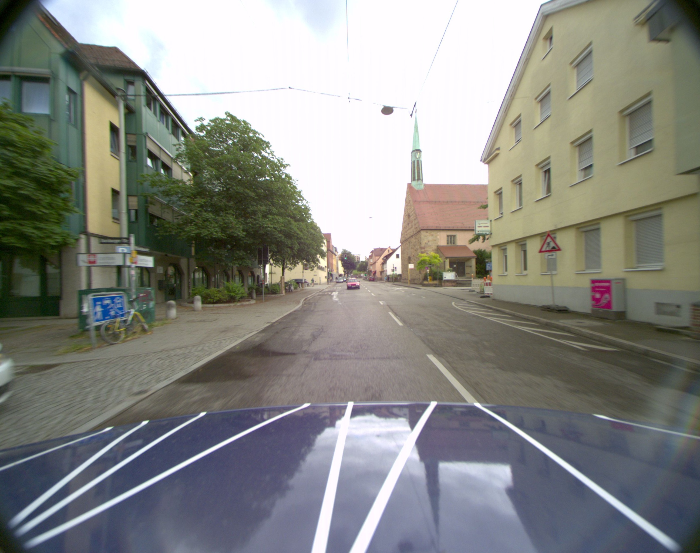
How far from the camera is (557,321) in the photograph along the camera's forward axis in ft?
26.5

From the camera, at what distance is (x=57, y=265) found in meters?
9.77

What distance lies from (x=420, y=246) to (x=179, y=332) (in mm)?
36795

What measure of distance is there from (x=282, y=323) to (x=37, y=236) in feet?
24.4

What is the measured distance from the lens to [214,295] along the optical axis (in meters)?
13.5

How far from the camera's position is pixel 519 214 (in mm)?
11401

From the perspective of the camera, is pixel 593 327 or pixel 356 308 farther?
pixel 356 308

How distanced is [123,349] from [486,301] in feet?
52.7

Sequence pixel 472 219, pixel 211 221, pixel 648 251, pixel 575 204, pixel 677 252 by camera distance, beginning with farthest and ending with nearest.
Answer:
pixel 472 219 > pixel 211 221 > pixel 575 204 > pixel 648 251 > pixel 677 252

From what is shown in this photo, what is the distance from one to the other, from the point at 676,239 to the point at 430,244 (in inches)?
1362

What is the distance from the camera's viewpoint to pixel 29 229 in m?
6.92

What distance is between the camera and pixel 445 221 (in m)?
41.1

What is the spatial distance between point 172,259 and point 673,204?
2266 centimetres

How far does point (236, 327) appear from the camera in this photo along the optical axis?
872 cm

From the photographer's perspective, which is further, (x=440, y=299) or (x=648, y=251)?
(x=440, y=299)

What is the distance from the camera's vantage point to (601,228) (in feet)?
25.5

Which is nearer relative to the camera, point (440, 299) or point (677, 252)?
point (677, 252)

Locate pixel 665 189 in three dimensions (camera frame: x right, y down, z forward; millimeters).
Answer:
(7646, -2170, 5986)

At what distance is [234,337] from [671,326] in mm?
11414

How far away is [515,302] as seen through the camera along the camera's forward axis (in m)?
12.1

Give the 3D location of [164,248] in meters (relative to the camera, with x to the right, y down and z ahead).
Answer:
(-11.11, -1.83, 14.63)

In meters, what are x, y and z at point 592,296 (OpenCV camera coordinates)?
(7.58, 0.54, 7.73)

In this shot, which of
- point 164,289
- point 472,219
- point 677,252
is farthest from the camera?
point 472,219
